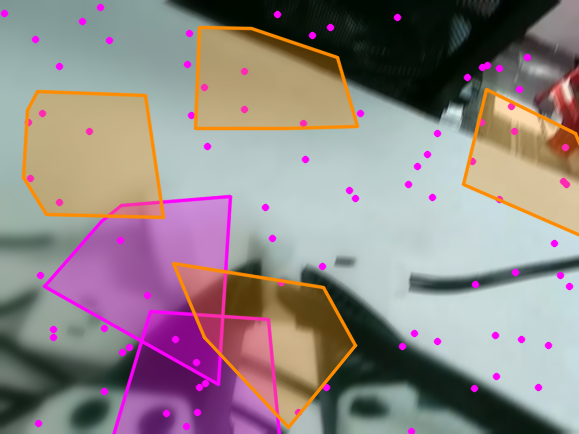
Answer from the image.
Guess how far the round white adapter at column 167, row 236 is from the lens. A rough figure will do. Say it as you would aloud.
Nineteen centimetres

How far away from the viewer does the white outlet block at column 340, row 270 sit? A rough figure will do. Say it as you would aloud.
Twenty-three centimetres

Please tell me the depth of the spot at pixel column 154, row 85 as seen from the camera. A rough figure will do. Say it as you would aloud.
Twenty-six centimetres

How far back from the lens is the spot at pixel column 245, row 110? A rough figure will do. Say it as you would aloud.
Twenty-seven centimetres

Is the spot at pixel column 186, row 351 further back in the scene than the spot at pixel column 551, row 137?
No

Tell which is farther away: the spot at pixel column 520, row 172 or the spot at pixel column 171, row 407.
The spot at pixel column 520, row 172

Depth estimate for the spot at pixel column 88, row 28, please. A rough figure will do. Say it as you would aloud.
Twenty-seven centimetres

